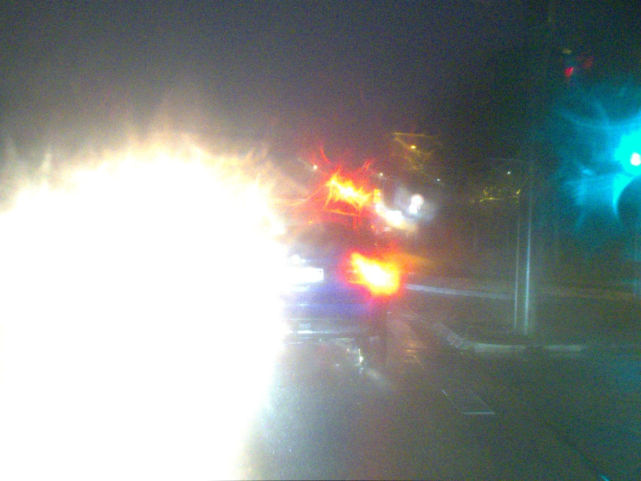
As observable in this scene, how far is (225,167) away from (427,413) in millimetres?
2951

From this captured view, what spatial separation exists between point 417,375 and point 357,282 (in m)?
1.02

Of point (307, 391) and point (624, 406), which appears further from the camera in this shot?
point (307, 391)

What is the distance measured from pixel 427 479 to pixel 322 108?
509 centimetres

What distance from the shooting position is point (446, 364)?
12.1 metres

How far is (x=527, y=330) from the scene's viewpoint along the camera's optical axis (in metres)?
16.8

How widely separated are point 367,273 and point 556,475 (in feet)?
14.7

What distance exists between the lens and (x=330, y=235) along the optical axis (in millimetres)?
12357

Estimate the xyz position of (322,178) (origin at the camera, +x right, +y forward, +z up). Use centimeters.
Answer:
(1, 1239, 56)

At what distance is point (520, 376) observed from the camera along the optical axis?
42.4 ft

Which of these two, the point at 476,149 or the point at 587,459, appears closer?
the point at 587,459

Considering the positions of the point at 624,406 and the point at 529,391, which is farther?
the point at 529,391

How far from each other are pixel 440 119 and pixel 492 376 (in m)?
53.1

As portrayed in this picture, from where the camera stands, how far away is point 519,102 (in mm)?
16756

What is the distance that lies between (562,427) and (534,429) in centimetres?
28

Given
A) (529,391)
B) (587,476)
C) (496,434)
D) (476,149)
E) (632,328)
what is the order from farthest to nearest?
(476,149) → (632,328) → (529,391) → (496,434) → (587,476)

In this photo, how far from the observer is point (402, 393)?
12.0 m

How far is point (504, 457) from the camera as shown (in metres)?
8.69

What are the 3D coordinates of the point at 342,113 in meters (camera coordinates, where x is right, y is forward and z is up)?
(0.19, 12.24, 1.13)

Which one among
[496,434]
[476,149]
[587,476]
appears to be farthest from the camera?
[476,149]

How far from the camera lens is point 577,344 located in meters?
15.9

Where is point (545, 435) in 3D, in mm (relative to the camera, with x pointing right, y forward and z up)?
(1568, 9564, -1346)

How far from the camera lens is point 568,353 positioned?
15678 mm
